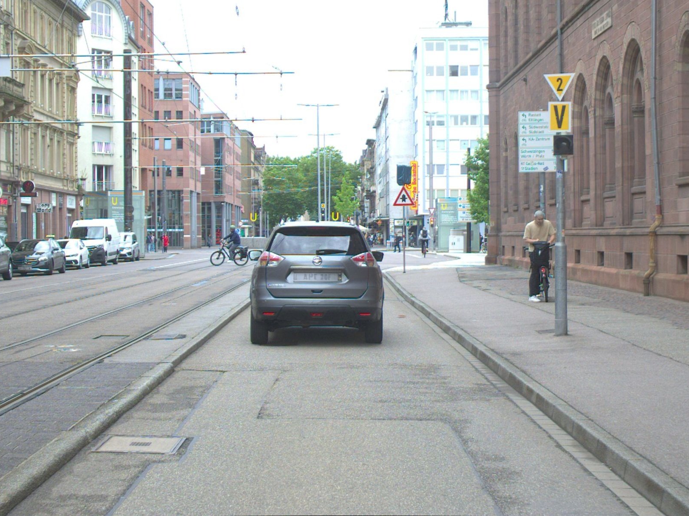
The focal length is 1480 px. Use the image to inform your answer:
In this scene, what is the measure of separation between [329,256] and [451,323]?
6.44m

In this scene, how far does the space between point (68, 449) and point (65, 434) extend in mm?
643

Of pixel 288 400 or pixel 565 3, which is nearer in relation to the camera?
pixel 288 400

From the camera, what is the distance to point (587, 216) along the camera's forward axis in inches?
1632

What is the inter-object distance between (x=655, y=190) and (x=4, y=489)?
26.6 metres

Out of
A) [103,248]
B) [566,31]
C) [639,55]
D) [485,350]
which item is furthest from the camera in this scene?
[103,248]

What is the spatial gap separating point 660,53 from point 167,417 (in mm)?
21612

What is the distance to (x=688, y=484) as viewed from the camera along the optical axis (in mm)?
8503

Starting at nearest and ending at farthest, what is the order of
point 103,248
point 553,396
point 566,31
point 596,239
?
point 553,396
point 596,239
point 566,31
point 103,248

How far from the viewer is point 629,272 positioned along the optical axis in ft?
112

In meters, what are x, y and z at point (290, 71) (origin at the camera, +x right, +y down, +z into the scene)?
(-2.02, -6.87, 54.67)

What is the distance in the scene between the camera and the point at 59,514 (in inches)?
318

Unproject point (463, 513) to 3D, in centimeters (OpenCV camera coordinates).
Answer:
(66, 140, 816)

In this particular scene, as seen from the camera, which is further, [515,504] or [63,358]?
[63,358]

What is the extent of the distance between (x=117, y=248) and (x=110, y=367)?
61.0m

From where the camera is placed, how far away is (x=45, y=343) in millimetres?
19754

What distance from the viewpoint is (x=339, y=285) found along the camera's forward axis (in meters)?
19.1

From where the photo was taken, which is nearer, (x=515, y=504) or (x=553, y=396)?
(x=515, y=504)

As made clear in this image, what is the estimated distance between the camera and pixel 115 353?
58.5 ft

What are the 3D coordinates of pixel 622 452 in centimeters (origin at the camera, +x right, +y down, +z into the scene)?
(183, 127, 973)

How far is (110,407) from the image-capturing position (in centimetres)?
1218

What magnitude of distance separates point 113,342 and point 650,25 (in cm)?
1738

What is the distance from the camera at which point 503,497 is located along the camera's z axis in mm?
8574
